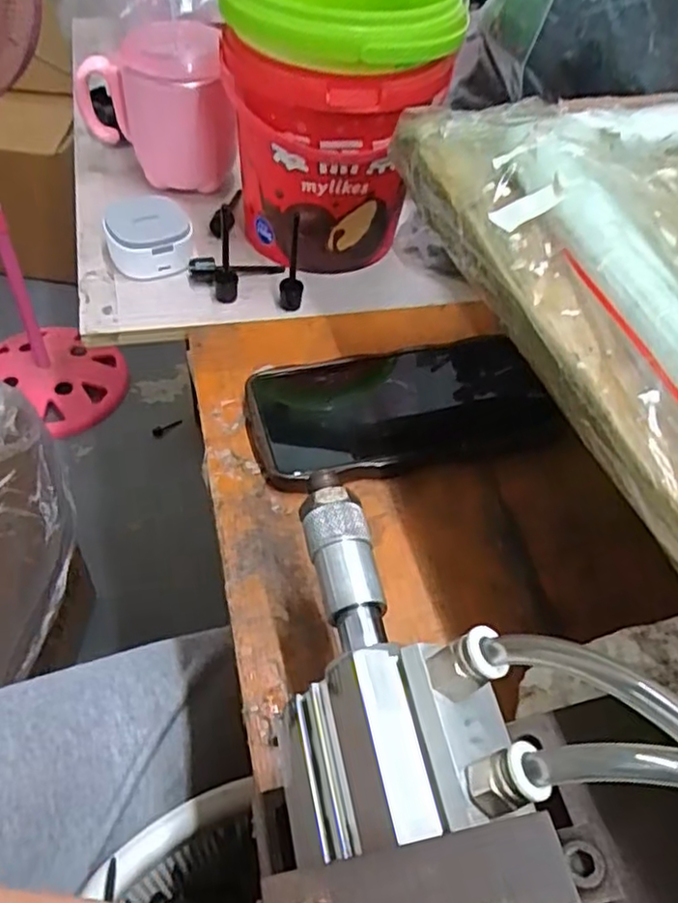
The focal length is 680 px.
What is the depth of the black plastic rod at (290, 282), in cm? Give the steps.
Edges: (294, 214), (294, 312)
Physical size ~ 6.0 cm
Size in the image = 312 - 214 = 98 px
Depth = focal length * physical size / size in the image = 680 * 6.0 / 98 = 41.6 cm
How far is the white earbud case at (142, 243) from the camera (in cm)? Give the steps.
Edges: (104, 238), (192, 238)
Physical size ~ 5.8 cm
Size in the image = 192 - 104 = 88 px
Depth = focal length * physical size / size in the image = 680 * 5.8 / 88 = 44.8 cm
